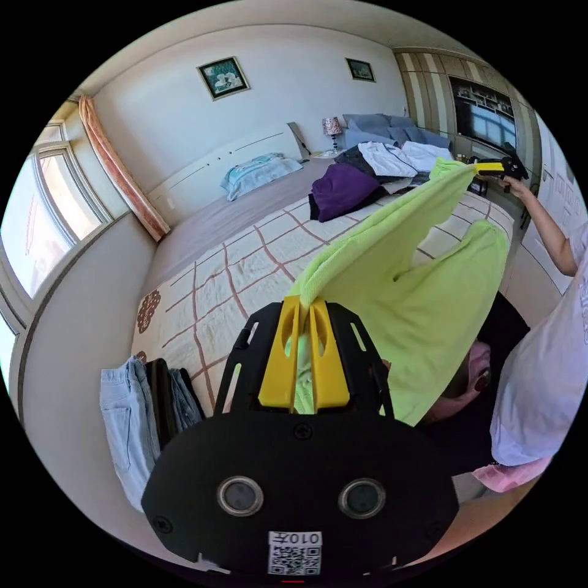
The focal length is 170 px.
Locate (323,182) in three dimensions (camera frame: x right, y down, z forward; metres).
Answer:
(0.149, -0.625, 0.786)

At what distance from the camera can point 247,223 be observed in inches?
35.70

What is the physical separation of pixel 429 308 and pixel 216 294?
0.662 metres

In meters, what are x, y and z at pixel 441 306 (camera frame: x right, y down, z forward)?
(0.353, 0.016, 0.325)

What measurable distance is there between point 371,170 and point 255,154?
1652mm

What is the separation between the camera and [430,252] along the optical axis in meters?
0.433

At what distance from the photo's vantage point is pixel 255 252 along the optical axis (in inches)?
26.85

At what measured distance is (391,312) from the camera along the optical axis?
0.354 metres

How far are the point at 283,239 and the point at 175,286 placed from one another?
23.02 inches

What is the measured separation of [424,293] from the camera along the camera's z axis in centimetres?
35.1

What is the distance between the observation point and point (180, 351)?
47.9 cm

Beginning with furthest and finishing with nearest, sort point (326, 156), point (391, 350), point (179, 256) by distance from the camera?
point (326, 156), point (179, 256), point (391, 350)

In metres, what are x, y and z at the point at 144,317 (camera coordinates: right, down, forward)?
(-0.779, 0.091, 0.675)

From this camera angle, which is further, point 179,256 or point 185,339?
point 179,256

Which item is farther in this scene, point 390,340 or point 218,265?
point 218,265

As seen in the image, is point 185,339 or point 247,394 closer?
point 247,394

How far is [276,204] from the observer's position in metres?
0.955

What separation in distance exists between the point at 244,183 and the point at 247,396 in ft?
5.924

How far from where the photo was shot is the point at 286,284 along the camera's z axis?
52.1 cm

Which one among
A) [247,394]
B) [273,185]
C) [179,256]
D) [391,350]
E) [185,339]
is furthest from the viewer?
[273,185]

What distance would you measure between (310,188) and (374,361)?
3.915 ft

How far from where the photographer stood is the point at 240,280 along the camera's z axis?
0.597 metres

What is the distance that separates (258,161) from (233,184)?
1.310ft
